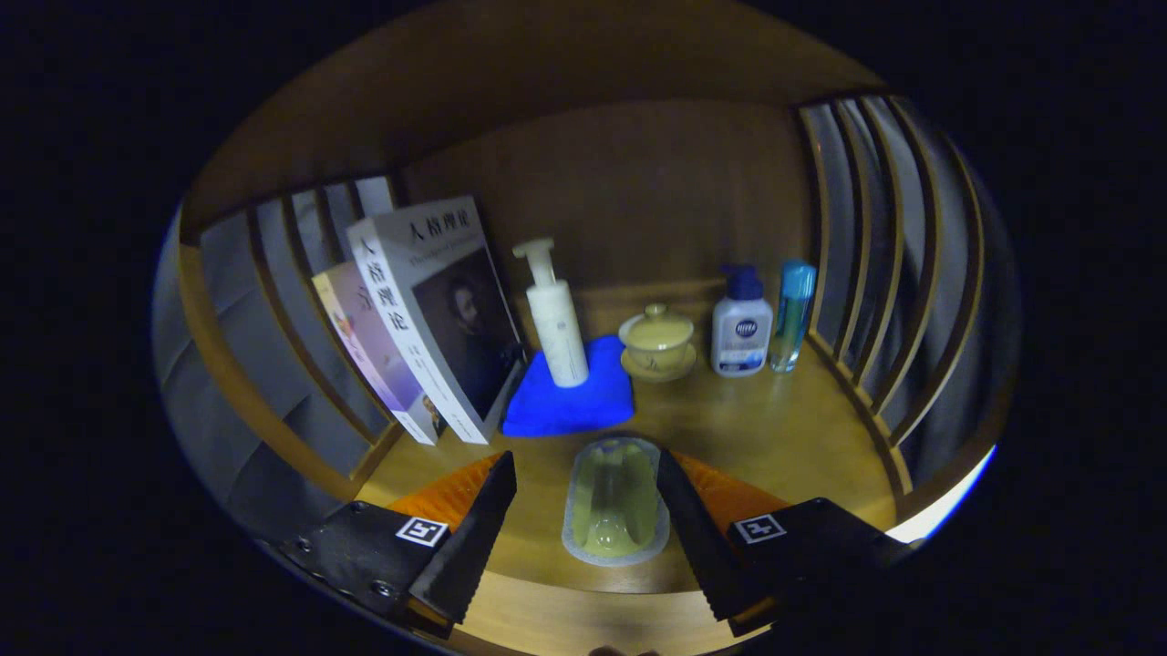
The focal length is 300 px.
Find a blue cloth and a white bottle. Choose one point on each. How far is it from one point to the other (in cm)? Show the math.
Blue cloth: at (549, 411), depth ≈ 28.2 cm
White bottle: at (743, 312), depth ≈ 25.4 cm
Gap across the image ≈ 21.4 cm
Depth gap = 28.2 − 25.4 = 2.8 cm
Distance = √(gap across the image² + depth gap²) = √(21.4² + 2.8²) = 21.6 cm
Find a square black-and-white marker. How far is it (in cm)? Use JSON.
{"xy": [419, 531], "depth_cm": 5.9}
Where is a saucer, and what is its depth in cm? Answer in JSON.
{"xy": [638, 372], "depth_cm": 31.7}
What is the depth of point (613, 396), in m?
0.288
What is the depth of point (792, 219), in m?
0.265
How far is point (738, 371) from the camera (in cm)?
29.3
